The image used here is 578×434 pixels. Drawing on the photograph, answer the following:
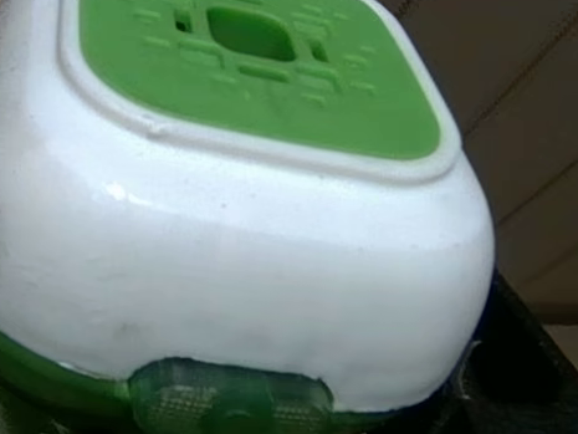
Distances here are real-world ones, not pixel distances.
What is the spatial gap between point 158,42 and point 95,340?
2.7 centimetres

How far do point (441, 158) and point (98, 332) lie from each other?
0.033 metres

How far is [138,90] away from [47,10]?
13 millimetres

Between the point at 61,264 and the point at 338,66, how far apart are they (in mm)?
33

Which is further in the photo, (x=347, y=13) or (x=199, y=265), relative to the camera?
(x=347, y=13)

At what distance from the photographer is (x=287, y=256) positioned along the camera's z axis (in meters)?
0.065

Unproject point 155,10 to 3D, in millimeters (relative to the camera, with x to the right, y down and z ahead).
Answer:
(-12, -19, 74)

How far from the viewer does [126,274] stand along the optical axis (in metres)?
0.062

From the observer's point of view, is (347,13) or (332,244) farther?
(347,13)

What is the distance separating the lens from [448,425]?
0.265 ft

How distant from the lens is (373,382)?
71 millimetres

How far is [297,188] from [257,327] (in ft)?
0.038

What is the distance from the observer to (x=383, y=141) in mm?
73

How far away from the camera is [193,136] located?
64mm

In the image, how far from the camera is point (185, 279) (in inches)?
2.48

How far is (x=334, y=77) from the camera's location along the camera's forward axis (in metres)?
0.077

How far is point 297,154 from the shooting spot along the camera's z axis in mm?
68

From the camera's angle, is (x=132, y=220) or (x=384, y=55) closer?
(x=132, y=220)

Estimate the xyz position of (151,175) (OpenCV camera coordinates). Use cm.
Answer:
(-1.1, -0.3, 6.2)

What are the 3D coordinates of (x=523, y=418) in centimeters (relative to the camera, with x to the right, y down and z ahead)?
(2.0, 1.8, 8.0)
